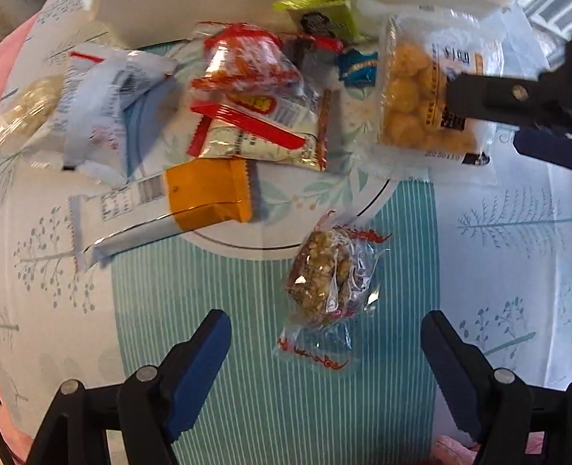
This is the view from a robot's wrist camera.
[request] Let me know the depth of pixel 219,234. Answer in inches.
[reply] 7.2 inches
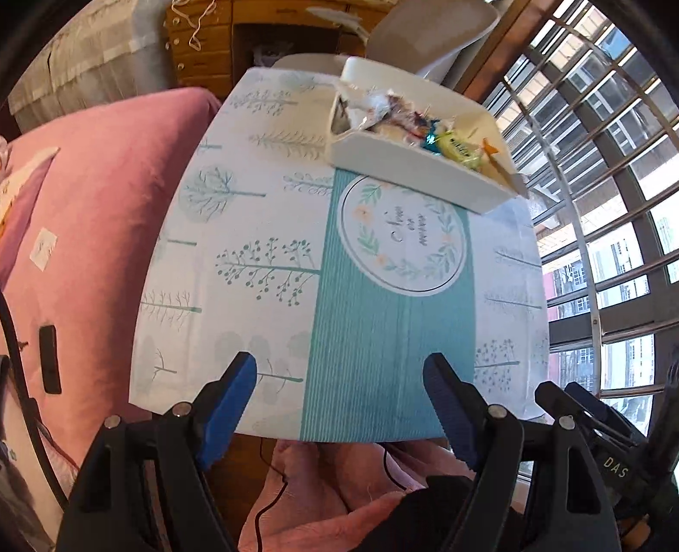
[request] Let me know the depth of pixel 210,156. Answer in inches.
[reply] 13.4 inches
